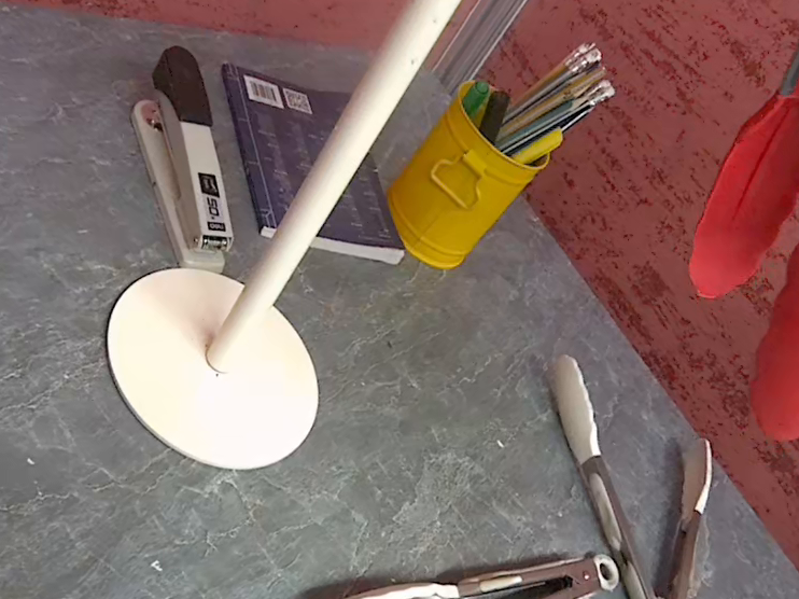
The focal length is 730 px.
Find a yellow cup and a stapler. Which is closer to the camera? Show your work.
Yellow cup: at (458, 187), depth ≈ 58.3 cm
Stapler: at (170, 121), depth ≈ 50.2 cm
Depths: 50.2 < 58.3
Closer: stapler
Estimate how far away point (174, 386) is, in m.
0.43
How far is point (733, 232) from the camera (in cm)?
29.6
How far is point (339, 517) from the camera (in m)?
0.44
